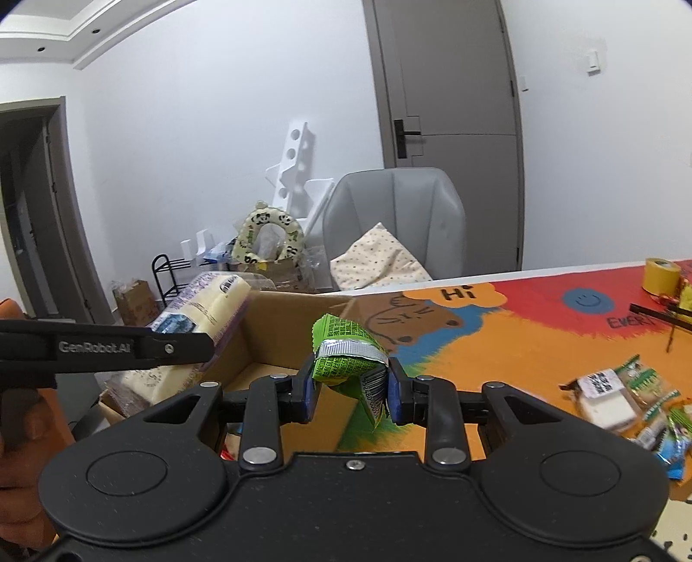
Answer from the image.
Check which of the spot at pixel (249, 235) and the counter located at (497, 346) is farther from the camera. spot at pixel (249, 235)
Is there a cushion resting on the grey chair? Yes, there is.
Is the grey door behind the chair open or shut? The door behind the chair is shut.
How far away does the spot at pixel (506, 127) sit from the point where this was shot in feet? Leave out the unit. 5.4
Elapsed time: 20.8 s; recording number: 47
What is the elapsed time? The elapsed time is 20.8 s.
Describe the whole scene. A black gripper holds a crumpled green packet in front of a table with a colourful painted surface. An open cardboard box stands on the left, and small packaged items lie on the right. Behind the table are a grey chair, white walls and grey doors.
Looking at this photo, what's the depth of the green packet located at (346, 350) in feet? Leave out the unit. 0.4
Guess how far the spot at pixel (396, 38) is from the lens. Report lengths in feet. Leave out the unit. 4.9
